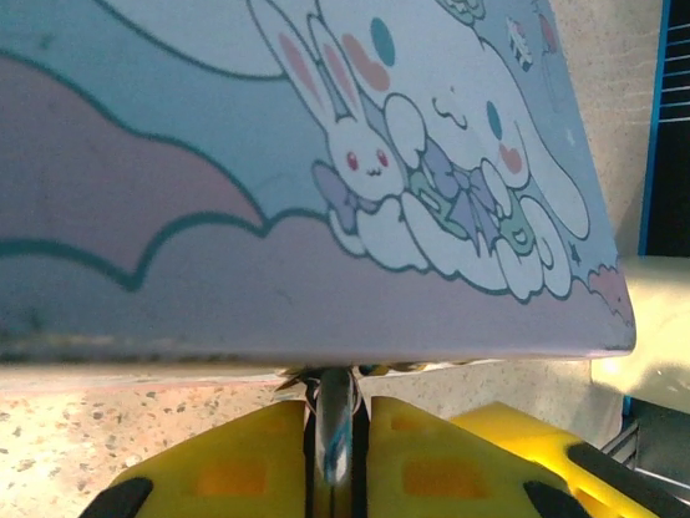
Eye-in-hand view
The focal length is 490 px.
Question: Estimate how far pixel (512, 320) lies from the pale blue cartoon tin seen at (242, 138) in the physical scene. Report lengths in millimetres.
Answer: ~55 millimetres

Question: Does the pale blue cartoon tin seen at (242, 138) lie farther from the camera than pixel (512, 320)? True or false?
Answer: false

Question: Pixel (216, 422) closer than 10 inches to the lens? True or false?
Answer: true

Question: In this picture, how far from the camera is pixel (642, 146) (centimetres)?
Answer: ~52.2 centimetres

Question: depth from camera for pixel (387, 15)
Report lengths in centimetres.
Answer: ~8.5 centimetres

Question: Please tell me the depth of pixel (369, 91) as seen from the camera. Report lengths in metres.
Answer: ~0.076 metres

